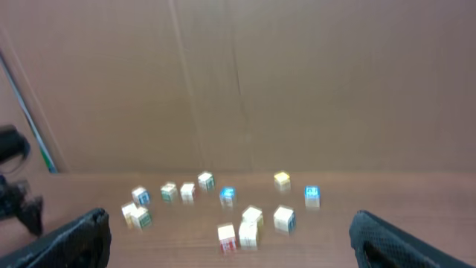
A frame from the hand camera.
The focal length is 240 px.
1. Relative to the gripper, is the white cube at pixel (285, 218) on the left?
no
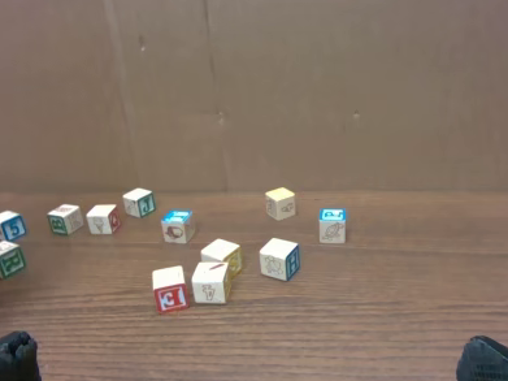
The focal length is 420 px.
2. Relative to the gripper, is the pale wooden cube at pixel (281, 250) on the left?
no
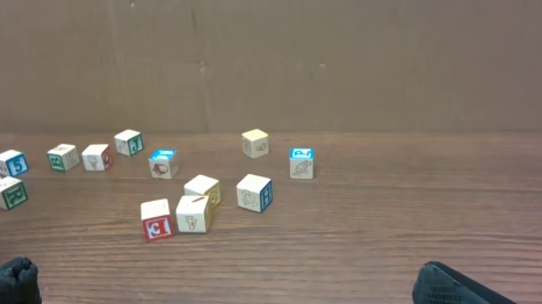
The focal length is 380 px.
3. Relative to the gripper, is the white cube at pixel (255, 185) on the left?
no
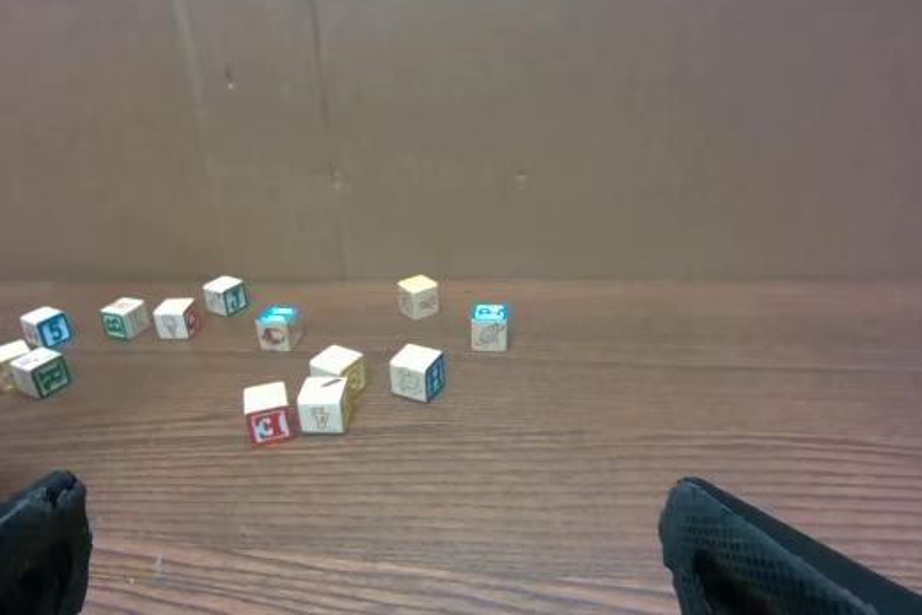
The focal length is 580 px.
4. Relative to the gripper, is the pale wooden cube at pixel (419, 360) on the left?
no
